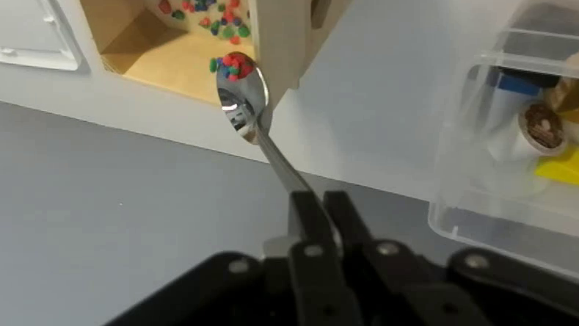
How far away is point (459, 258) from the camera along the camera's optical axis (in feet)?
0.422

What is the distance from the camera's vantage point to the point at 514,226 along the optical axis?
623mm

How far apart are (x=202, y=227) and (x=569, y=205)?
16.32 inches

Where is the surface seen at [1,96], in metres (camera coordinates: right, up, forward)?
(-0.538, 0.125, 0.955)

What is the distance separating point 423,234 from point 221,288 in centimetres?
57.0

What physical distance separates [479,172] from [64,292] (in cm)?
51.4

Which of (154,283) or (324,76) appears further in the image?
(154,283)

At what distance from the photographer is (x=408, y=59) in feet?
1.737

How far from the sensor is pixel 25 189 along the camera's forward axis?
0.802 m

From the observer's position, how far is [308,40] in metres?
0.386

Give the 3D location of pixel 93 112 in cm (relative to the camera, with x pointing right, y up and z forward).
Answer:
(-32.4, 8.3, 85.9)

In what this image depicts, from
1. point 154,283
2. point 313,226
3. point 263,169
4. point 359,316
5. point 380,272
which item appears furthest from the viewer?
point 263,169

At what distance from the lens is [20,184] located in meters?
0.810

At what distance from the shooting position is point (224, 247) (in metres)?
0.679

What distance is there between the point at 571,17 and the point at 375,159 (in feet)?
0.921

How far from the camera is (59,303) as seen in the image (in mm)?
654

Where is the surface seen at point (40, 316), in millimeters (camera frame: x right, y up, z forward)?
(-311, -192, 644)

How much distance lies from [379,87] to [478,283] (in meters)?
0.464

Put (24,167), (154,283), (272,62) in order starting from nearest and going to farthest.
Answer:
(272,62) → (154,283) → (24,167)

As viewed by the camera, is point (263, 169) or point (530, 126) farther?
point (263, 169)

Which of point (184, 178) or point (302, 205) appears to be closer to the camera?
point (302, 205)

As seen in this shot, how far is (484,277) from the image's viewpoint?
12.0cm

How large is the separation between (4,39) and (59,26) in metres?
0.153
